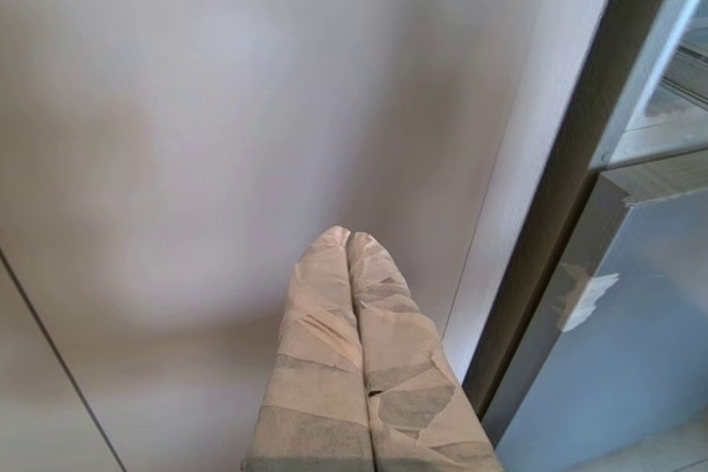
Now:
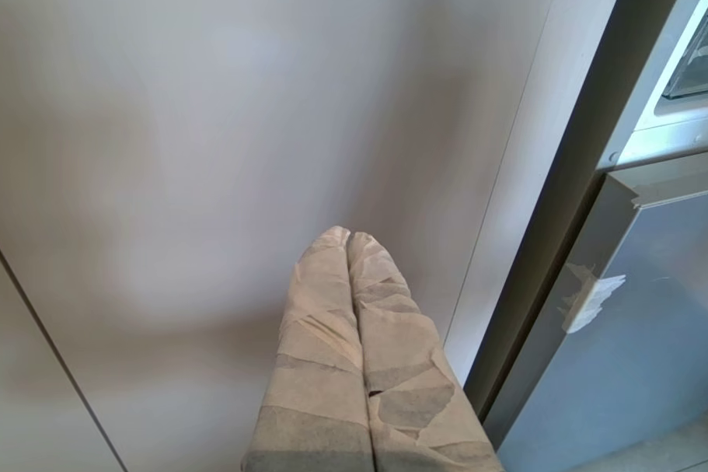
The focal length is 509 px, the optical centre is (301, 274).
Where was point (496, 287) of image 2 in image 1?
[492, 287]
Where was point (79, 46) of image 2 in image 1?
[78, 50]
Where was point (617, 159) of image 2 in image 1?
[609, 158]
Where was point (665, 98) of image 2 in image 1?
[655, 99]
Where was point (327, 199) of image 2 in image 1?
[323, 200]
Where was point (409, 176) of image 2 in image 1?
[403, 177]
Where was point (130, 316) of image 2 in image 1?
[129, 317]
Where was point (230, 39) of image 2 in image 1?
[226, 42]
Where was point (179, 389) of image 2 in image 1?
[178, 390]
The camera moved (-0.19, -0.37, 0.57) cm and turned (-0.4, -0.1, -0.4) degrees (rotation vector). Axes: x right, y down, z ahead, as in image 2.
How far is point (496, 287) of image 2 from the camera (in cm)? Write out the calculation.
In image 1: (492, 287)
Lens distortion: small
Without the rotation = (492, 287) rotated by (0.4, 0.1, 0.4) degrees = (493, 285)
Shift in x = 493 - 496 = -3 px, too small to triangulate
Estimated depth ≈ 65.4 cm
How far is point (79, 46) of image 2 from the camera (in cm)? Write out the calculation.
In image 1: (78, 50)
Lens distortion: small
Without the rotation = (78, 50) rotated by (0.4, 0.1, 0.4) degrees = (80, 44)
Shift in y = 44 - 46 = -2 px, too small to triangulate
Estimated depth ≈ 30.8 cm
